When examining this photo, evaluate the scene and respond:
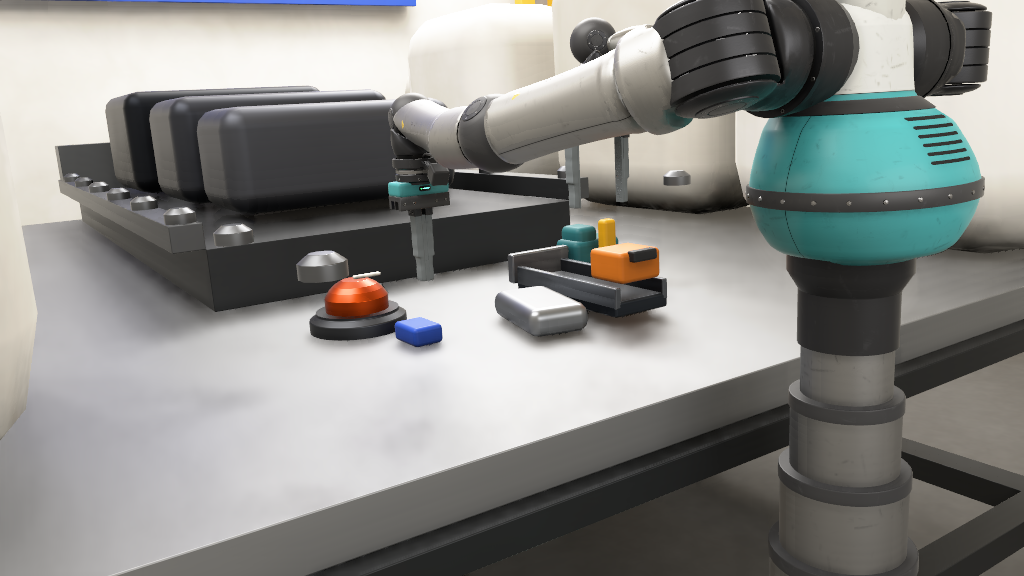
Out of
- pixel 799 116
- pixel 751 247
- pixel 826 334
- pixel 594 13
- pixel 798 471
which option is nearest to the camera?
pixel 799 116

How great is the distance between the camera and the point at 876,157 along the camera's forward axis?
74.7 centimetres

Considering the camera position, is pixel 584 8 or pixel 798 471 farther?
pixel 584 8

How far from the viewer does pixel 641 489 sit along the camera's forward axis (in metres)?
0.926

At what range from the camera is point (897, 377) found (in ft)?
3.854

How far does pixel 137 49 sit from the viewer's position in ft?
13.784

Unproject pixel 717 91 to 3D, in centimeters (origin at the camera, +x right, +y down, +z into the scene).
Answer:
(17.6, -16.8, 70.8)

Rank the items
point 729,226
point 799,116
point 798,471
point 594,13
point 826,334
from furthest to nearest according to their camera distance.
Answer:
1. point 594,13
2. point 729,226
3. point 798,471
4. point 826,334
5. point 799,116

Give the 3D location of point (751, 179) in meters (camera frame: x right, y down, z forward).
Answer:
(0.244, -0.111, 0.845)

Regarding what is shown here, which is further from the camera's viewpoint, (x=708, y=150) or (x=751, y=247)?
(x=708, y=150)

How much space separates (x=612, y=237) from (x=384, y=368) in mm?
578

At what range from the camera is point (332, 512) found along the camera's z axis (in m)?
0.754

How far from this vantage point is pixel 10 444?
94.9 cm

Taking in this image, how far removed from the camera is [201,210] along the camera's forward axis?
7.344ft

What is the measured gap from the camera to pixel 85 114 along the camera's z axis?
4118mm

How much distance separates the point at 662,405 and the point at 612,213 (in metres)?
1.687

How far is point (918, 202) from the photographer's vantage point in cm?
74.4

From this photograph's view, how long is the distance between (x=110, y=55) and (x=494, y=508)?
4083 mm

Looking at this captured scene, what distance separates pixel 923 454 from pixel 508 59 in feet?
6.012

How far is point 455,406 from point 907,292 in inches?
33.68

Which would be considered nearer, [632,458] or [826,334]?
[826,334]

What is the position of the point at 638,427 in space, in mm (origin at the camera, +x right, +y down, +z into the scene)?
(145, 160, 951)

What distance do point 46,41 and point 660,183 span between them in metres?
3.232
